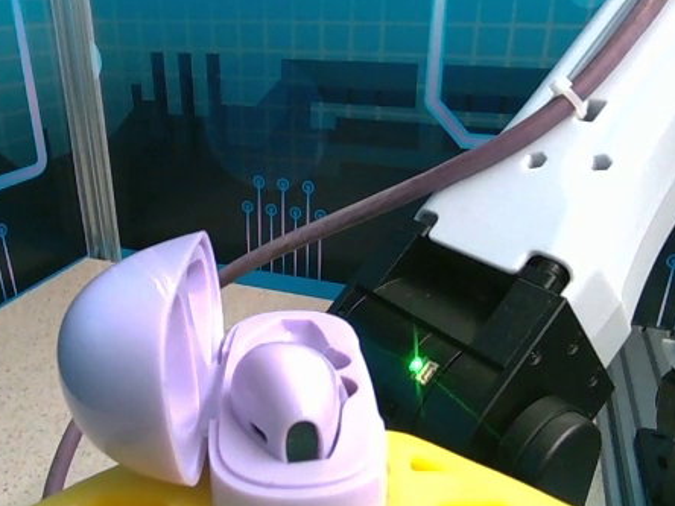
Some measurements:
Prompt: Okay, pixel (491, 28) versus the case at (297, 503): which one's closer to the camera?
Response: the case at (297, 503)

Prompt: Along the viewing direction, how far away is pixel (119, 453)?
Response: ~60 millimeters

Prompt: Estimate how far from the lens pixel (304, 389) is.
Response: ~61 millimeters

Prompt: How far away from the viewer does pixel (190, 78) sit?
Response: ~793 millimeters

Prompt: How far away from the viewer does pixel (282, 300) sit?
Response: ~775 millimeters

